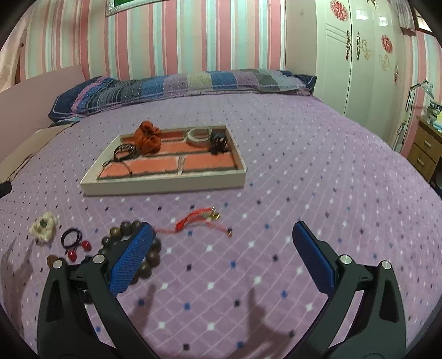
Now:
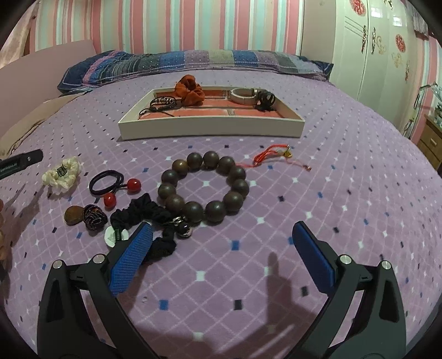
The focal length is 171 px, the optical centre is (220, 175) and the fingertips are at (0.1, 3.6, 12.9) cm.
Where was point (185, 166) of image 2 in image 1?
[118, 232]
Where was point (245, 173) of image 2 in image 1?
[161, 243]
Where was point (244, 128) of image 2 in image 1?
[180, 186]
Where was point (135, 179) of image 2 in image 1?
[87, 240]
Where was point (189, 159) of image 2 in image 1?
[121, 227]
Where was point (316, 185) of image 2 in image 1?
[232, 254]
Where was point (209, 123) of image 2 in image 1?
[148, 184]
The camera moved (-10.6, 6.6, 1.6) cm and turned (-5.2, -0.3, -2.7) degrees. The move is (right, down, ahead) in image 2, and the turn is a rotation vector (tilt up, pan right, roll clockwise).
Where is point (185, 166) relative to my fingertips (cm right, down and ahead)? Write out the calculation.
Match in image 1: (118, 232)
Lens distortion: too large to triangulate
Estimated depth ≈ 18.8 cm
Right of the camera = (x - centre x) * depth / focal length = (185 - 220) * 18.8 / 171 = -3.8 cm
Down from the camera = (y - centre y) * depth / focal length = (166 - 175) * 18.8 / 171 = -1.0 cm
From the fingertips = (right, down, depth) - fingertips = (-3.8, -1.0, 18.8) - (0.1, 3.6, 12.9) = (-3.9, -4.6, 5.9) cm
Would the fingertips close on that exact spot? no
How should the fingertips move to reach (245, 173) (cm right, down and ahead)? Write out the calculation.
Match in image 1: (161, 243)
Lens distortion: too large to triangulate
Estimated depth ≈ 18.2 cm
Right of the camera = (x - centre x) * depth / focal length = (245 - 220) * 18.2 / 171 = 2.7 cm
Down from the camera = (y - centre y) * depth / focal length = (173 - 175) * 18.2 / 171 = -0.2 cm
From the fingertips = (right, down, depth) - fingertips = (2.7, -0.2, 18.2) - (0.1, 3.6, 12.9) = (2.6, -3.8, 5.3) cm
Would the fingertips close on that exact spot? no
